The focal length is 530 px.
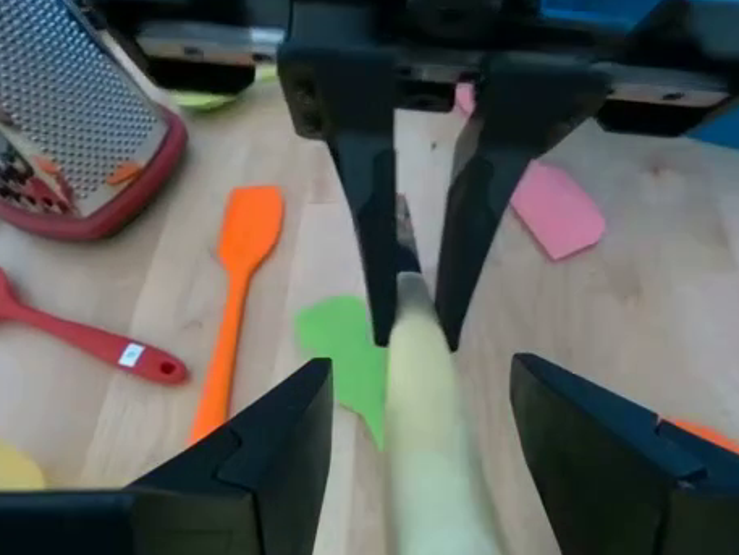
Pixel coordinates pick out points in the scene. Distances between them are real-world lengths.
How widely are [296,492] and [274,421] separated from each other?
11mm

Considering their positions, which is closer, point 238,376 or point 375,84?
point 375,84

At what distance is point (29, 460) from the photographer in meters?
0.269

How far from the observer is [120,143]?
1.062ft

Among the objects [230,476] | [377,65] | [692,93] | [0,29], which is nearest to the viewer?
[230,476]

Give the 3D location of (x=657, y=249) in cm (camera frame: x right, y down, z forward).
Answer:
(14.9, -1.4, 27.1)

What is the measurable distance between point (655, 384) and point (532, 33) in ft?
0.566

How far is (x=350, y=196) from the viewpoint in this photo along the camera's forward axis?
5.48 inches

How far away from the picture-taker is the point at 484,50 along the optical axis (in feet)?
0.470

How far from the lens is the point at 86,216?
0.325 metres

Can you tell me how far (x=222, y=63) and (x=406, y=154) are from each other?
18.3cm

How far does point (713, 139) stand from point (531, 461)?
284 mm

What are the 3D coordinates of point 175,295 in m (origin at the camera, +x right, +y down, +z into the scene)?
(-0.116, 0.011, 0.312)

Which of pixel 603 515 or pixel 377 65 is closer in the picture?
pixel 603 515

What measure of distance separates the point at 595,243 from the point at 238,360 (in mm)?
201

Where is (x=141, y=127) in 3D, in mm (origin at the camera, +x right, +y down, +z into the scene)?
(-145, -96, 333)

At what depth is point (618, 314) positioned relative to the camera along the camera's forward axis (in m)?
0.256

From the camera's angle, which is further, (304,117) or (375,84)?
(304,117)

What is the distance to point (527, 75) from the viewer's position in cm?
12.7

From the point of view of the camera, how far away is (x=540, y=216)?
0.293 m

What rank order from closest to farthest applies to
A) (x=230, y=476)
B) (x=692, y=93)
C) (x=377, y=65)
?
1. (x=230, y=476)
2. (x=377, y=65)
3. (x=692, y=93)

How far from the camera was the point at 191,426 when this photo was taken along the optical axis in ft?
0.873

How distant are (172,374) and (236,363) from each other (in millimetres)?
34
